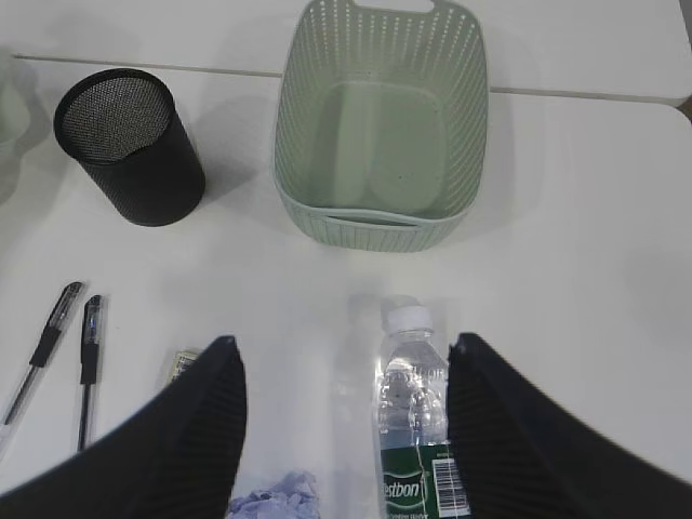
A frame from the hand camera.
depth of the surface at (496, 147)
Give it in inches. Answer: About 19.3 inches.
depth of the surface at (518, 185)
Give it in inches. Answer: About 18.6 inches.
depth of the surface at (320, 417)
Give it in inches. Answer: About 15.4 inches.
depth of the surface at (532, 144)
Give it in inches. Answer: About 19.3 inches.
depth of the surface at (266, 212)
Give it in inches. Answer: About 18.1 inches.
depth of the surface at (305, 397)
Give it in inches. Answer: About 15.6 inches.
